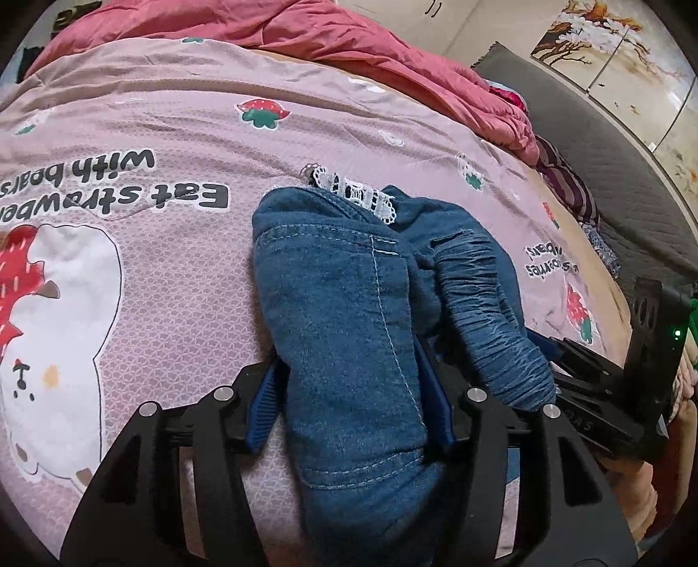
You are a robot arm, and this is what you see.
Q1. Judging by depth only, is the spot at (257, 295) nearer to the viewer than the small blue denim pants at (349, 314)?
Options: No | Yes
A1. No

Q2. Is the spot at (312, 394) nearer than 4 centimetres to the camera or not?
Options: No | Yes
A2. No

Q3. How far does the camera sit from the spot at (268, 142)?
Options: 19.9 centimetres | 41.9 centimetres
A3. 19.9 centimetres

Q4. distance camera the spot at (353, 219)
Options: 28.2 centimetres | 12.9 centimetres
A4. 12.9 centimetres

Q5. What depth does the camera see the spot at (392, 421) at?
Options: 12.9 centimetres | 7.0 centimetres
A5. 7.0 centimetres

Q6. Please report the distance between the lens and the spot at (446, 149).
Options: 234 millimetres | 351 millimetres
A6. 351 millimetres

